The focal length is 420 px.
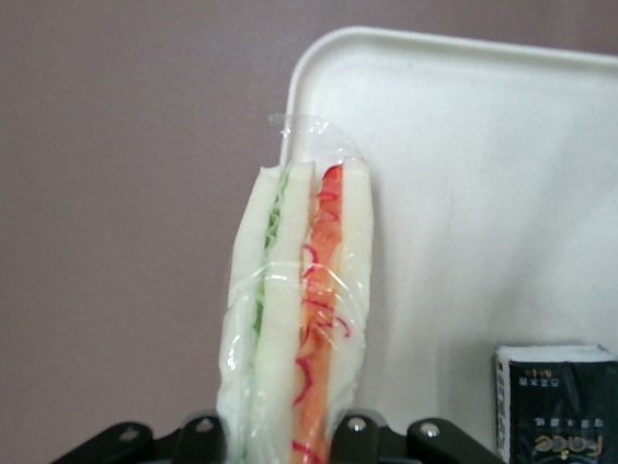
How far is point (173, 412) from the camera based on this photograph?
0.255 meters

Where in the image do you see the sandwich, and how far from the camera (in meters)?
(297, 329), 0.129 meters

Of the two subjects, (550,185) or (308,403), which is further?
(550,185)

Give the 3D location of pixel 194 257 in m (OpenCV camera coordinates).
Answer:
(-0.066, 0.015, 0.244)

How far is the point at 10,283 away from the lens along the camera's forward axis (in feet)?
0.857

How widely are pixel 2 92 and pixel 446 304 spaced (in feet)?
0.919

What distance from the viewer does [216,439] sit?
105 millimetres

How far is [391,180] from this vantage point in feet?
0.728

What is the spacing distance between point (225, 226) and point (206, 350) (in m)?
0.075

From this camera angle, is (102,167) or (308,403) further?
(102,167)

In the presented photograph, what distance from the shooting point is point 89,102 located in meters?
0.243

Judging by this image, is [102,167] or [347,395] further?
[102,167]

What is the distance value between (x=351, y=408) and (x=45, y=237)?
223 millimetres

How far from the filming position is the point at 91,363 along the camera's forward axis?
25.9 centimetres

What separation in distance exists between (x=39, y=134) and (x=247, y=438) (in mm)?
226

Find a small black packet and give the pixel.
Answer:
(559,417)

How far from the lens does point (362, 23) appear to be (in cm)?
22.0

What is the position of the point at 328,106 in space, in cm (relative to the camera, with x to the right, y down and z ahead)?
(1.0, -6.5, 22.3)

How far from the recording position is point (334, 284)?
0.140 metres
